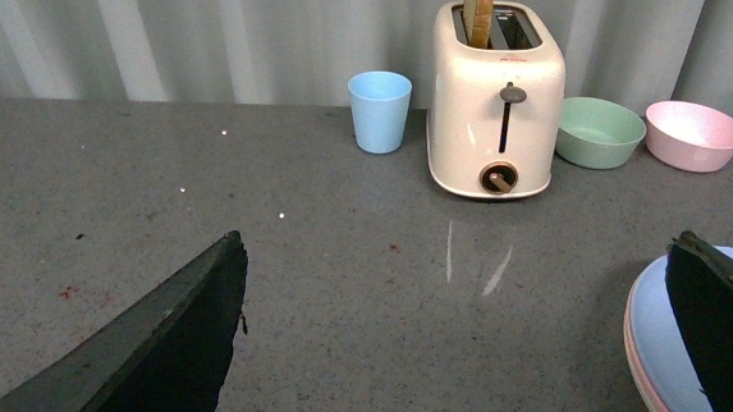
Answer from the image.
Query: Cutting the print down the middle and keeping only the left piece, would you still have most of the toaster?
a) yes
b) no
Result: b
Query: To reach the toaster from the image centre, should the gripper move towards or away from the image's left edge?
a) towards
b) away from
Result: b
